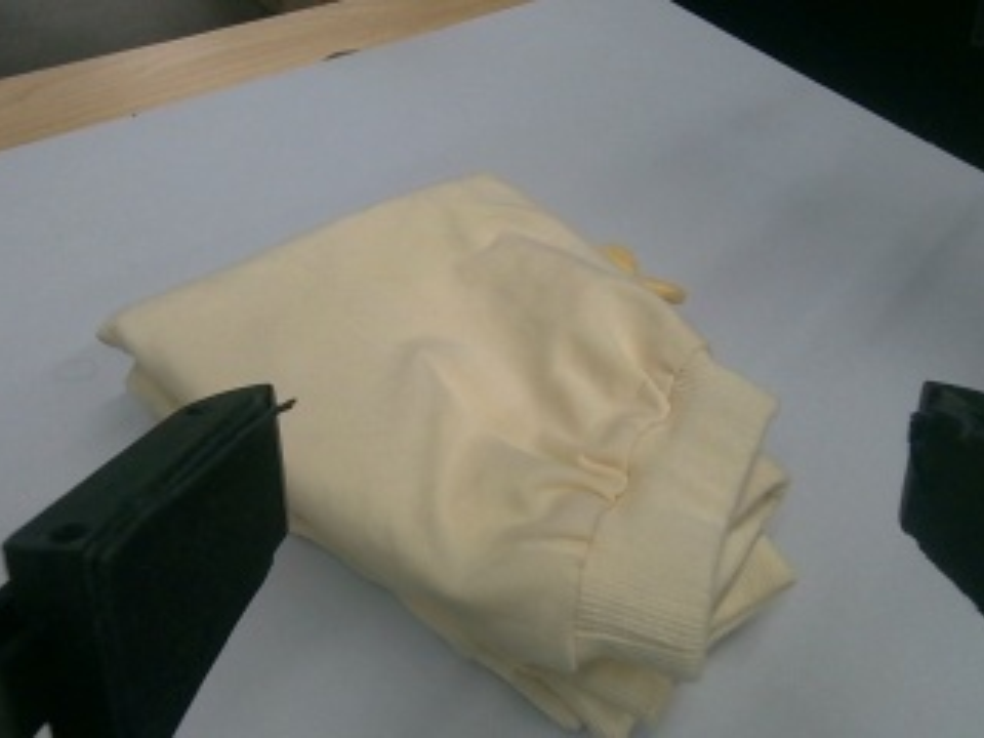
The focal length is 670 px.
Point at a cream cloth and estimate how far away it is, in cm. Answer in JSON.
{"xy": [533, 475], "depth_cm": 17.7}
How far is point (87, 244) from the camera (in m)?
0.269
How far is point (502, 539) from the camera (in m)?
0.160
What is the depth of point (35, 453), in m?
0.211
